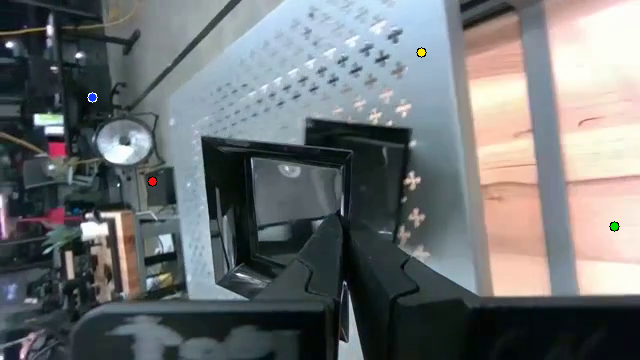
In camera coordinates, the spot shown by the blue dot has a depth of 371.3 cm.
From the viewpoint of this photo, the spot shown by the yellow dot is 13.3 cm away.
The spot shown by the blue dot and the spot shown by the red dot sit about 241.9 cm from each other.
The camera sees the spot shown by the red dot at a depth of 209.8 cm.
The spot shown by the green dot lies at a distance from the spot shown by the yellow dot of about 18.6 cm.
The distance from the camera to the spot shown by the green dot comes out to 20.7 cm.
